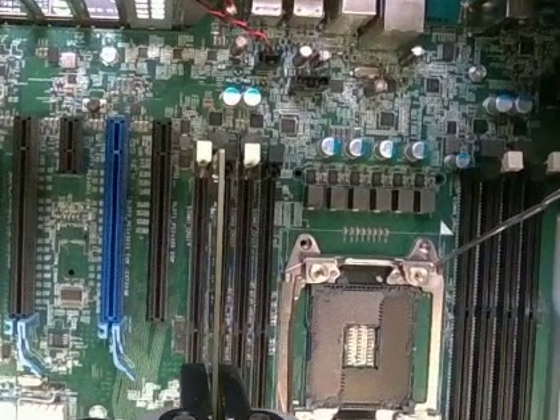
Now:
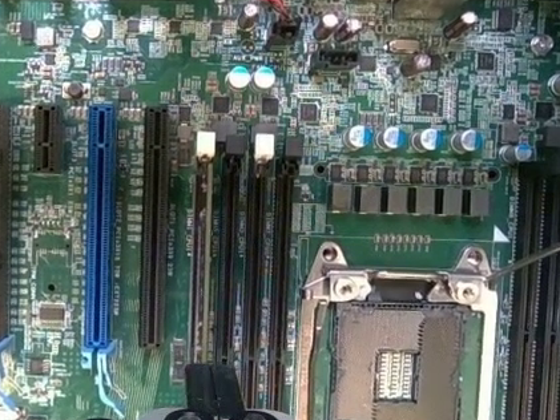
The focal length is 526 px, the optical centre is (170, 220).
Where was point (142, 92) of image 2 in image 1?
[150, 107]
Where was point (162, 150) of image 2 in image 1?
[168, 156]
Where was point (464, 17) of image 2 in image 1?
[414, 50]
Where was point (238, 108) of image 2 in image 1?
[230, 122]
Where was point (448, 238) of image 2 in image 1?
[403, 231]
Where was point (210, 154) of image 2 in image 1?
[208, 160]
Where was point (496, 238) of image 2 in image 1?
[442, 231]
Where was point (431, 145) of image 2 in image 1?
[388, 154]
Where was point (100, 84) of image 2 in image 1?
[114, 100]
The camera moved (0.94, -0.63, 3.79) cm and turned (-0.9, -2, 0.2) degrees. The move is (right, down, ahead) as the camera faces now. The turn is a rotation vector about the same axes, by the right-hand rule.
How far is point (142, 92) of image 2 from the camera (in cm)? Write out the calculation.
Match in image 1: (150, 107)
Lens distortion: small
Corrected for the turn = (150, 107) rotated by (0.9, 2, -0.2) degrees = (168, 98)
Shift in x = 168 - 142 = 26 px
Pixels from centre = 168 - 170 = -2 px
Depth = (focal length * move right - pixels from centre * move ahead) / shift = (526 * 0.94 - (-2) * 3.79) / 26 = (494.44 - (-7.58)) / 26 = 502.02 / 26 = 19.3 cm
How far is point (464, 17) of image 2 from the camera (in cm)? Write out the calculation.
Match in image 1: (414, 50)
Lens distortion: small
Corrected for the turn = (414, 50) rotated by (0.9, 2, -0.2) degrees = (437, 37)
Shift in x = 437 - 464 = -27 px
Pixels from centre = 437 - 170 = 267 px
Depth = (focal length * move right - pixels from centre * move ahead) / shift = (526 * 0.94 - 267 * 3.79) / (-27) = (494.44 - 1011.93) / (-27) = -517.49 / (-27) = 19.2 cm
